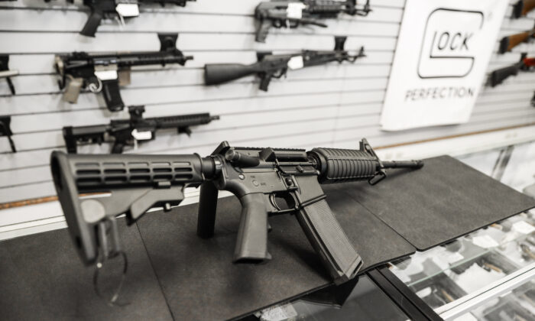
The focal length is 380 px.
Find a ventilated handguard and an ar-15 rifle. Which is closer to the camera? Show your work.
Ventilated handguard: pixel (345, 165), depth ≈ 85.7 cm
Ar-15 rifle: pixel (218, 176), depth ≈ 66.2 cm
Compare the depths: 66.2 < 85.7
Closer: ar-15 rifle
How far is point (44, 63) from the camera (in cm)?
101.5
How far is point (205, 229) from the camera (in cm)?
76.1
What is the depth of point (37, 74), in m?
1.020
